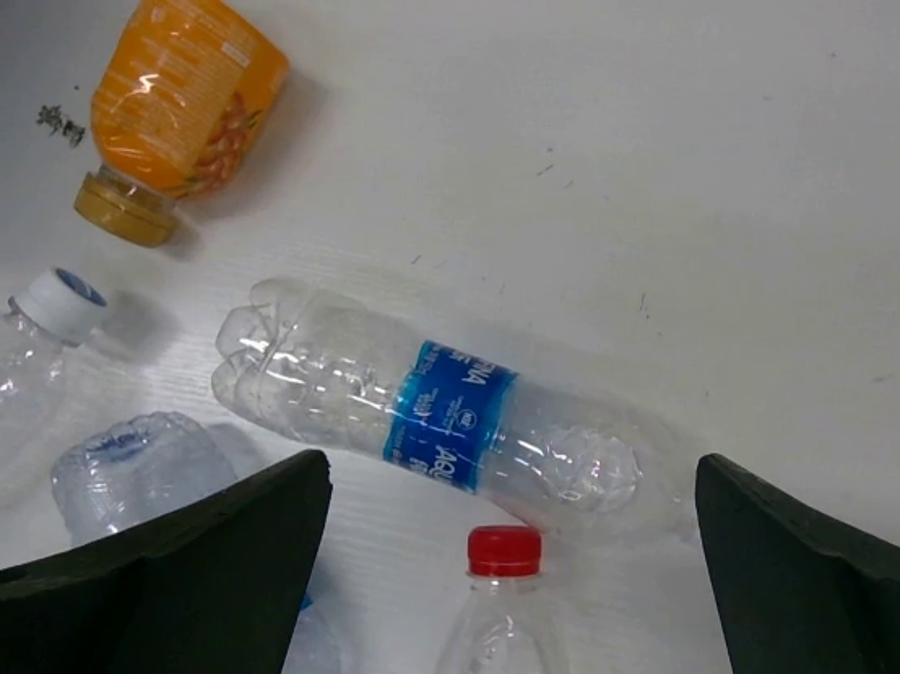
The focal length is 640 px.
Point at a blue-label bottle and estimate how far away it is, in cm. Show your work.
Pixel: (450, 426)
Edge pixels: (437, 478), (480, 359)
Size in the image = sqrt((480 - 437)**2 + (478 - 359)**2) = 127 px
Physical size ~ 5.3 cm
Depth = focal length * physical size / size in the image = 640 * 5.3 / 127 = 26.7 cm
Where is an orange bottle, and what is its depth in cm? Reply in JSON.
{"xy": [176, 90], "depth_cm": 27.9}
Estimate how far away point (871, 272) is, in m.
0.32
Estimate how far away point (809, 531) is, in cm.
9.6
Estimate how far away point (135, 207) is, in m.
0.30
